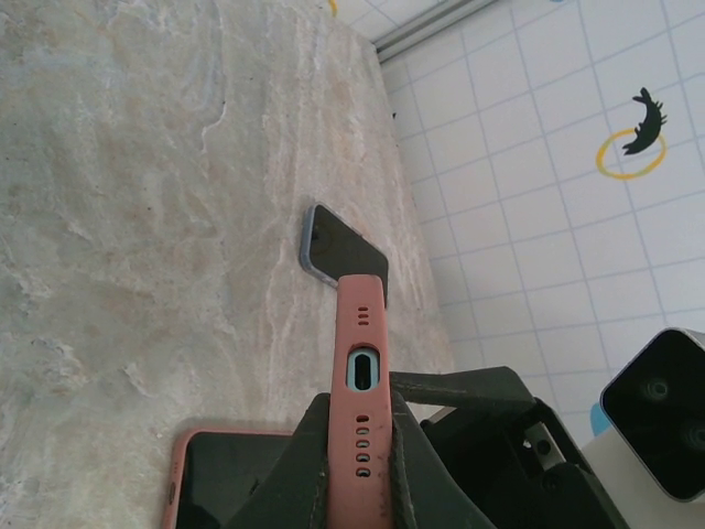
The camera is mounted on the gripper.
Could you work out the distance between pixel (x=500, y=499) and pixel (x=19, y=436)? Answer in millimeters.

222 millimeters

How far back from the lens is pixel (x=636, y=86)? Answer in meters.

0.569 meters

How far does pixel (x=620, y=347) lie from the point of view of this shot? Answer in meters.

0.614 meters

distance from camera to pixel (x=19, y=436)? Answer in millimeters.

204 millimeters

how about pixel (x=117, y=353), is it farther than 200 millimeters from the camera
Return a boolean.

true

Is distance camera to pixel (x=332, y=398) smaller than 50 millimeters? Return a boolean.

false

